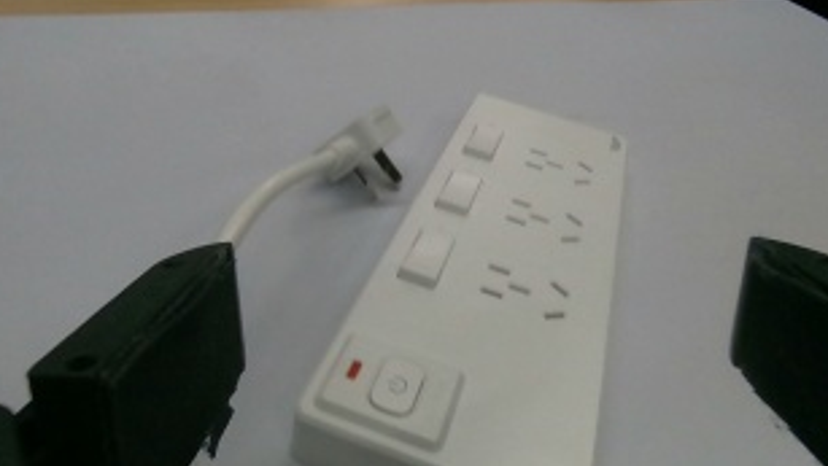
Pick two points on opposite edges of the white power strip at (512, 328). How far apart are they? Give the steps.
Real span ≈ 8.6 cm
Edges: (382, 256), (604, 379)
Apparent span = sqrt((604 - 382)^2 + (379 - 256)^2) = 254 px
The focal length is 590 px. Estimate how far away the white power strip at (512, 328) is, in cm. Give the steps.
Depth = focal length * real span / apparent span = 590 * 8.6 / 254 = 20.0 cm
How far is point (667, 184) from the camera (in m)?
0.325
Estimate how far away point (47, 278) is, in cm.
20.9
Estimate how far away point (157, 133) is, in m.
0.284
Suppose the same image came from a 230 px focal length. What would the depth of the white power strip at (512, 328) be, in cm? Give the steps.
Depth = focal length * real span / apparent span = 230 * 8.6 / 254 = 7.8 cm
